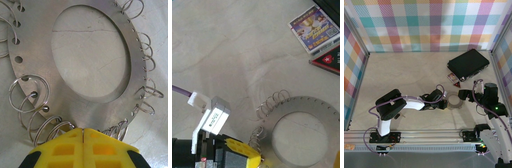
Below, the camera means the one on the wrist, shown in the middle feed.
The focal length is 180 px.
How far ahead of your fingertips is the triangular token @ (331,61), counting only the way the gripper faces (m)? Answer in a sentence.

The fingertips would draw level with the triangular token @ (331,61) after a forward move of 0.207 m.

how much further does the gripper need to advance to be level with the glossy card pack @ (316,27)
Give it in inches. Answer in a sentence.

The approach-axis offset between the TCP and the glossy card pack @ (316,27) is 10.1 in.

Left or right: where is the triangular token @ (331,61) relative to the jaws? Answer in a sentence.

For alignment with the triangular token @ (331,61), the direction of travel is right.

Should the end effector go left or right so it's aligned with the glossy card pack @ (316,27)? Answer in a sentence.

Measured against the claw, the glossy card pack @ (316,27) lies right.

